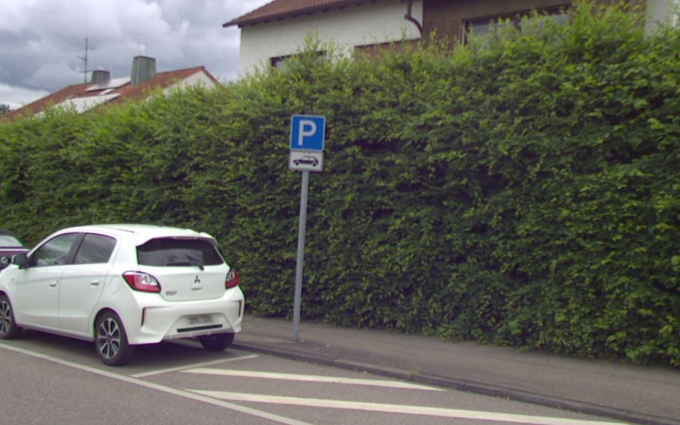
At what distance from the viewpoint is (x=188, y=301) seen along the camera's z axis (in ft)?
23.9

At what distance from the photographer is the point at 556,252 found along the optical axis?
796cm

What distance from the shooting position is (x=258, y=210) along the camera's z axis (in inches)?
410

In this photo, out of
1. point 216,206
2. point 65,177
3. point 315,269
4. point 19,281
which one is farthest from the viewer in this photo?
point 65,177

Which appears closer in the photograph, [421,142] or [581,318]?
[581,318]

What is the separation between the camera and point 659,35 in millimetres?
8750

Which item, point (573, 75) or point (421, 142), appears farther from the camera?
point (421, 142)

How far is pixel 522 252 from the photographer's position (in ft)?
27.2

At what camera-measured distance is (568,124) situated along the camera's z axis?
810 centimetres

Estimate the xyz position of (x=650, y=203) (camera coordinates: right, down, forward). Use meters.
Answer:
(3.36, -0.09, 7.54)

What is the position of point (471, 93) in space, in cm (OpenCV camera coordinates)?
(177, -156, 926)

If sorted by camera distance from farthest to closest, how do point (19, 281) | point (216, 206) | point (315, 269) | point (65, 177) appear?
1. point (65, 177)
2. point (216, 206)
3. point (315, 269)
4. point (19, 281)

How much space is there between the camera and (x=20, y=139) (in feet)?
54.7

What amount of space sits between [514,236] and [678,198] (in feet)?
6.17

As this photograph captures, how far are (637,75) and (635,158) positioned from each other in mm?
1028

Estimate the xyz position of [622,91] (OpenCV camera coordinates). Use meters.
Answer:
(3.35, -1.39, 8.22)

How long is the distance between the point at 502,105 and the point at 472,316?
8.75ft

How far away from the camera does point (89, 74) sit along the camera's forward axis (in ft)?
142

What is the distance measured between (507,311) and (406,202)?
192 centimetres

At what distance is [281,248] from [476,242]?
10.6 feet

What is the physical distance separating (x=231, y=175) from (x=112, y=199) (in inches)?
138

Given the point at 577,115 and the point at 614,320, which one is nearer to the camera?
the point at 614,320

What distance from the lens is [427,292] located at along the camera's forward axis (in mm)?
9108
